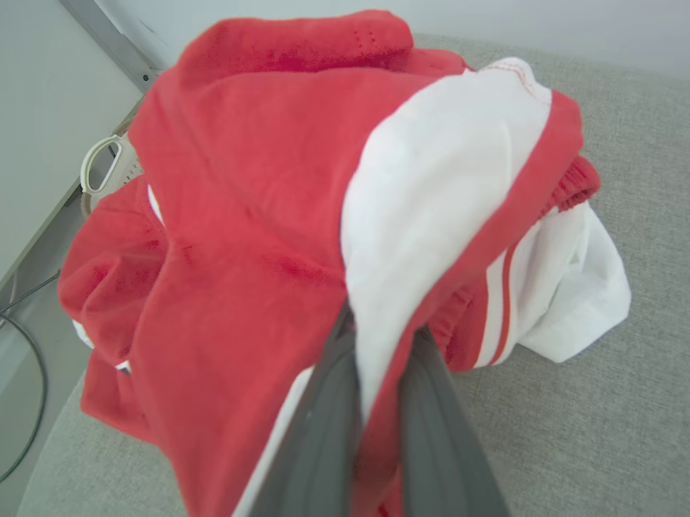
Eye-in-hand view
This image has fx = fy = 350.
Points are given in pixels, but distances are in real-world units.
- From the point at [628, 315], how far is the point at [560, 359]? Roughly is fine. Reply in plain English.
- My estimate is 4 cm.
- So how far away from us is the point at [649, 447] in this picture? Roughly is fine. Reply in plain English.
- Looks like 13 cm.
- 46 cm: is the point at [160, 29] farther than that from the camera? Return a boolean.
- true
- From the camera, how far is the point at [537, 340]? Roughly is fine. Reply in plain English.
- 15 cm or so.
